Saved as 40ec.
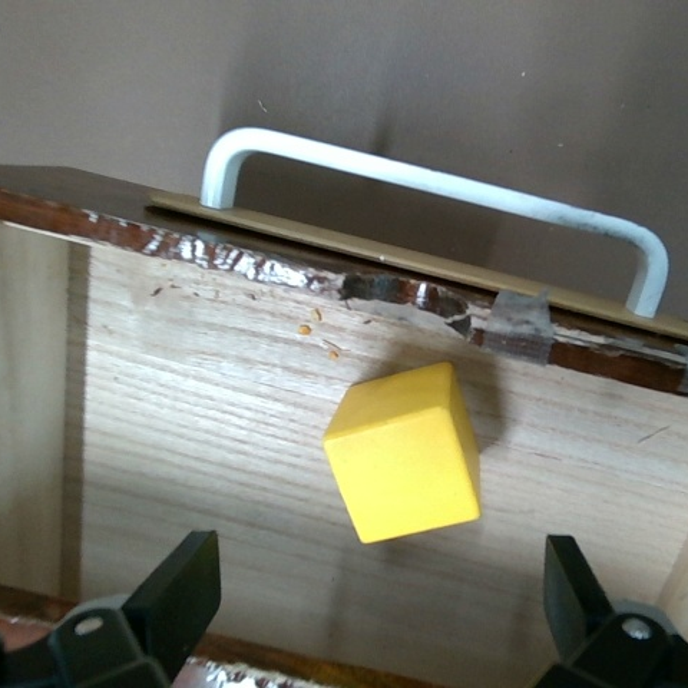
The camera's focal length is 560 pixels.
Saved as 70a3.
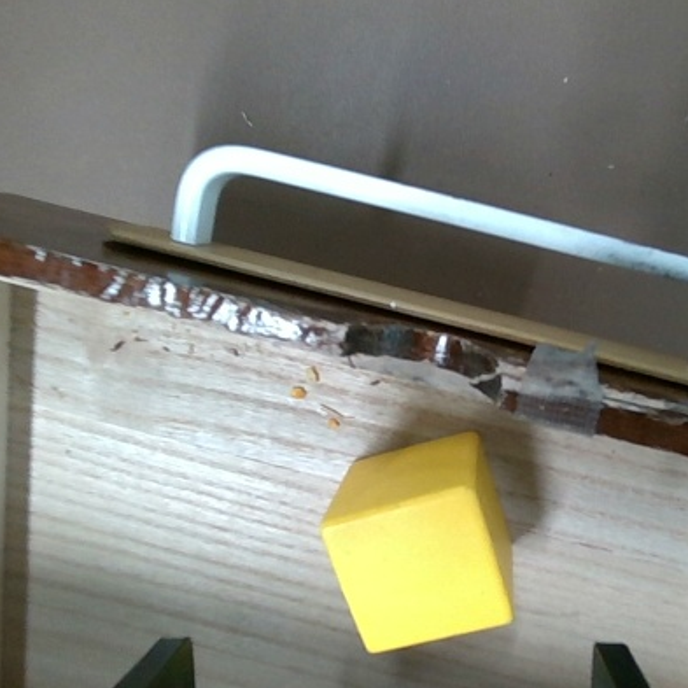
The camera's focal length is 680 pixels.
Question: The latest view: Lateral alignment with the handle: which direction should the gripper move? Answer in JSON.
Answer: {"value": "left"}

